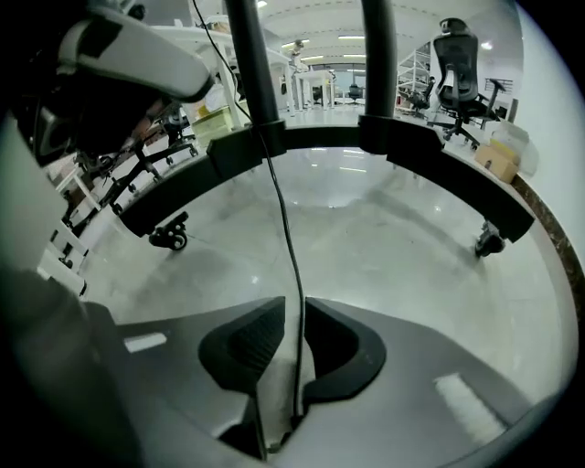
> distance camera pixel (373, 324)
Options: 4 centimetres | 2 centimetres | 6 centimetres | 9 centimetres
6 centimetres
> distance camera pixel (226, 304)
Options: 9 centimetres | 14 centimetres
14 centimetres
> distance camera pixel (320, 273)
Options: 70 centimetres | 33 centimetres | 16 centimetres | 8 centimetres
16 centimetres
